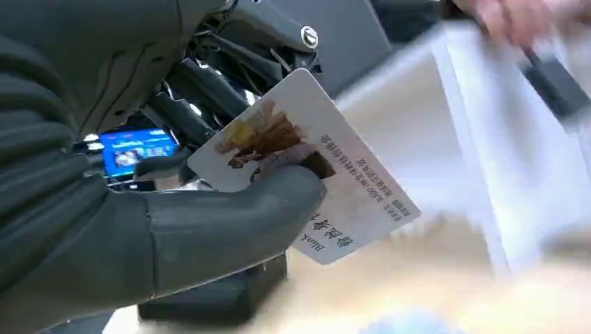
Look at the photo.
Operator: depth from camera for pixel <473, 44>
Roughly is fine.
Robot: 281 mm from the camera.
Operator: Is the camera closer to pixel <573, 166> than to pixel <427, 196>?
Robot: yes
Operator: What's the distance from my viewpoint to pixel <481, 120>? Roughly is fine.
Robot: Approximately 274 mm.
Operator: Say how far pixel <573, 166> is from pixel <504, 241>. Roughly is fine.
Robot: Somewhere around 132 mm.
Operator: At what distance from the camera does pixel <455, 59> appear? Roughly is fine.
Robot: Its depth is about 271 mm.
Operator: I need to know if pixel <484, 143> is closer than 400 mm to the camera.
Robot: yes
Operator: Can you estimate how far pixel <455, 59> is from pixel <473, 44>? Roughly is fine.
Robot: 30 mm
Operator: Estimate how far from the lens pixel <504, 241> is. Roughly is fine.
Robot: About 264 mm from the camera.
